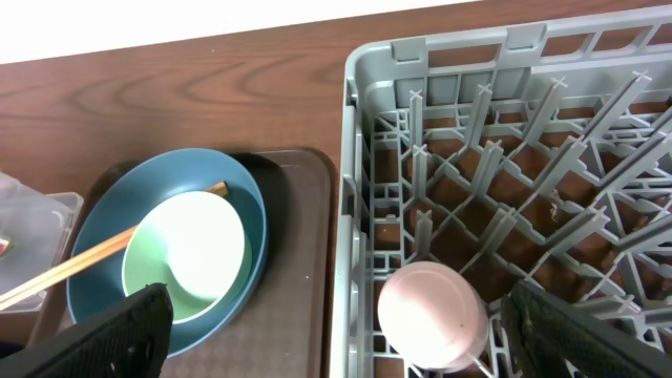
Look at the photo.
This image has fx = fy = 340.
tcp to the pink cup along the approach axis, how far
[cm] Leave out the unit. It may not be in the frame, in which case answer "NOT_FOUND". 7.6
